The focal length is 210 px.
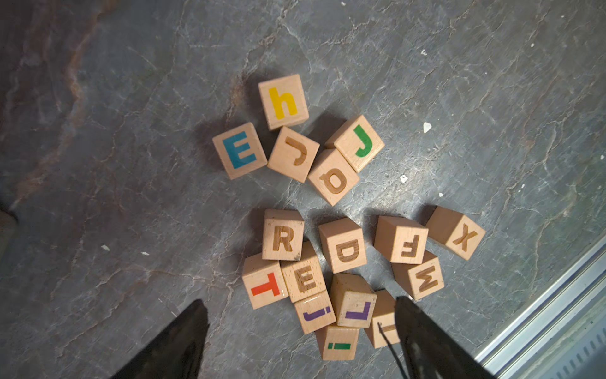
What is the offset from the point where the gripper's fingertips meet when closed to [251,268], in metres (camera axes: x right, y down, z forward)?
(-0.039, 0.009, 0.072)

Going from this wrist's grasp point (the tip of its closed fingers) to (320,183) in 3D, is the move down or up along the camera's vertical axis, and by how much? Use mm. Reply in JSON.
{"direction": "up", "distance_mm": 53}

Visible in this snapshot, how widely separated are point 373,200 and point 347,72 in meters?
0.107

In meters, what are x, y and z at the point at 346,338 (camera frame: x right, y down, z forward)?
(0.038, 0.119, 0.180)

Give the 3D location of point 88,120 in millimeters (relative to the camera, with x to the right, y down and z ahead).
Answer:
(-155, -46, 155)

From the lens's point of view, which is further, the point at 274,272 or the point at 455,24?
the point at 455,24

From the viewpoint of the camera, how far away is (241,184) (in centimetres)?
17.8

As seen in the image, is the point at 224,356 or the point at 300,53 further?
the point at 224,356

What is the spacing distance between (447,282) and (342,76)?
0.222 meters

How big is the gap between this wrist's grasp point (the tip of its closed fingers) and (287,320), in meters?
0.127

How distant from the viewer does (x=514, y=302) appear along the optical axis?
0.242m

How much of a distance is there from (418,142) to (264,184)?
146 mm

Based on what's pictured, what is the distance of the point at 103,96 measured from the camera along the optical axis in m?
0.155

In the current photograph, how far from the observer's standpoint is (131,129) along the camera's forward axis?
0.525 ft

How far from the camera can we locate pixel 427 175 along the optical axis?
0.203m

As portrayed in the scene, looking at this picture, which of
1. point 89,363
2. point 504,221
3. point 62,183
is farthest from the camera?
point 504,221

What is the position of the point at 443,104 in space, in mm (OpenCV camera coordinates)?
(132, -72, 195)

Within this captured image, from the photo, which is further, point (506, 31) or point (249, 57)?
point (506, 31)

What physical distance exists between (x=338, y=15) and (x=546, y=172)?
26.0 cm

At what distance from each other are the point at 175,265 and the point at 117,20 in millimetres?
176

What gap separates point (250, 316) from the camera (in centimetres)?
19.6

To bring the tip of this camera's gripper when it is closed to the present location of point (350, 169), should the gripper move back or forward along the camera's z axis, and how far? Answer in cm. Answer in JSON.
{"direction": "forward", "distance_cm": 6.5}

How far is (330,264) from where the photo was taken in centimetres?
17.2

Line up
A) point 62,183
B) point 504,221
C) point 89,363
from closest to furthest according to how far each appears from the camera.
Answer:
1. point 62,183
2. point 89,363
3. point 504,221

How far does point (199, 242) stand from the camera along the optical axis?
0.590 feet

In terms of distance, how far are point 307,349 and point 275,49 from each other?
0.839 feet

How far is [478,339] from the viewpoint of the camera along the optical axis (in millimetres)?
242
